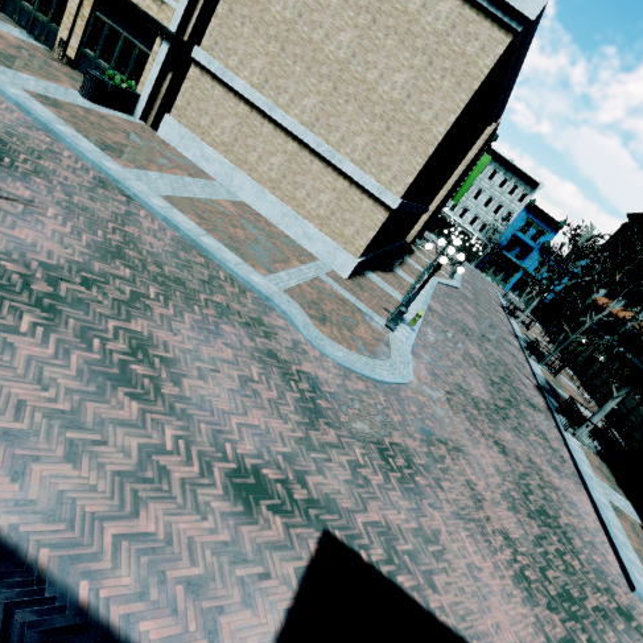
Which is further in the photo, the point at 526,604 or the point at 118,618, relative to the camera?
the point at 526,604

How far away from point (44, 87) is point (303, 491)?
14849 mm

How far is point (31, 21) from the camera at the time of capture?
18.1 m

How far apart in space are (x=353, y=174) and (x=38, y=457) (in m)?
13.2

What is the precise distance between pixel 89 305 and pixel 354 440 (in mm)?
5137

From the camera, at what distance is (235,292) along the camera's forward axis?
10.3 meters

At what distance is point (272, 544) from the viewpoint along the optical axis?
526 centimetres

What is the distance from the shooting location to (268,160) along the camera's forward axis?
16.2 m

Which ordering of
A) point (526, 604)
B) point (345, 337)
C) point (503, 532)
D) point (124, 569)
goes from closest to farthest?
point (124, 569) < point (526, 604) < point (503, 532) < point (345, 337)

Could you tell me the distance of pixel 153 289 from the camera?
8.45m

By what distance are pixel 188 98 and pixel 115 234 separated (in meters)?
9.84

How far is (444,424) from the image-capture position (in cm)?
1099

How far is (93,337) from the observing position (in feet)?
21.4

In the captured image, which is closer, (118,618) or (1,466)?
(118,618)

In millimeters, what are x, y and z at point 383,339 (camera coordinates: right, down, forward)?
(2011, 612, 13282)

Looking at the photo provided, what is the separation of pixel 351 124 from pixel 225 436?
40.8 ft

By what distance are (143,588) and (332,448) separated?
3888 mm

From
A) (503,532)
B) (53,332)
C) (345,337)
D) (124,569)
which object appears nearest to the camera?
(124,569)

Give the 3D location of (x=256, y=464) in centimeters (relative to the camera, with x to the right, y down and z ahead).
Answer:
(-93, 210, 622)

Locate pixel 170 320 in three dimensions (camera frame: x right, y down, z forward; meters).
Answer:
(-2.72, 0.00, 7.95)

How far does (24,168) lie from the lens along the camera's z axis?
9.46 m

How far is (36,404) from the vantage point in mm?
5121

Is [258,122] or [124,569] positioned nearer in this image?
[124,569]
